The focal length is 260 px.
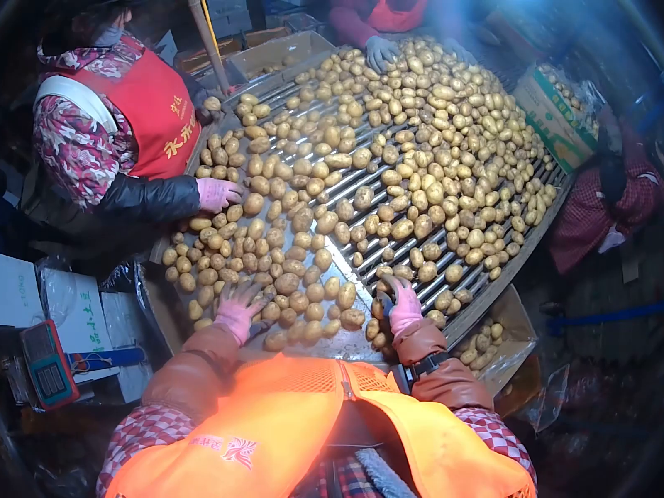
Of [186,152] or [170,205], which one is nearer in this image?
[170,205]

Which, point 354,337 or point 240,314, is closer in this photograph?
point 240,314

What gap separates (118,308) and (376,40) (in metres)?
1.419

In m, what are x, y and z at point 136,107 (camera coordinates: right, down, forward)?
(-0.410, -0.298, 0.358)

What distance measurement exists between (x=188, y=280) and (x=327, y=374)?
45.3 cm

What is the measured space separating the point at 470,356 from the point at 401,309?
1.311ft

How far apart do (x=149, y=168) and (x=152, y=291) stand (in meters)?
0.403

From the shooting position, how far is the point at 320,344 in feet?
1.951

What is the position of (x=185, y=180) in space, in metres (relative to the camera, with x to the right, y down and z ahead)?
(-0.337, -0.156, 0.503)

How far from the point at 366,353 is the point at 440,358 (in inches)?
8.39

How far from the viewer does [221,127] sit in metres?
0.717

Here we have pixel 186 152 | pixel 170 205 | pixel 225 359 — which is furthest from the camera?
pixel 186 152

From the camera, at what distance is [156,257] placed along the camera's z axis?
57.8cm

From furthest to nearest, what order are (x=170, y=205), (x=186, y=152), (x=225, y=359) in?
(x=186, y=152) > (x=170, y=205) > (x=225, y=359)

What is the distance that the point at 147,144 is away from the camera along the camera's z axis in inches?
16.91

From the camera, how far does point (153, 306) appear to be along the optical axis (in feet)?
2.078

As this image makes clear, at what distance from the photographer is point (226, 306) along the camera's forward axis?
1.783ft

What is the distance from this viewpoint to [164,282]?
74.5 centimetres

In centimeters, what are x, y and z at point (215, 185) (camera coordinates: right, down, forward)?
(-28.5, -15.5, 56.5)

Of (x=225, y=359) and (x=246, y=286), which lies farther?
(x=246, y=286)

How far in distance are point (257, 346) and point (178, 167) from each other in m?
0.521

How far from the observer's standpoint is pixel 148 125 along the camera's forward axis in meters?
0.403

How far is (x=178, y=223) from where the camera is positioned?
60.0cm
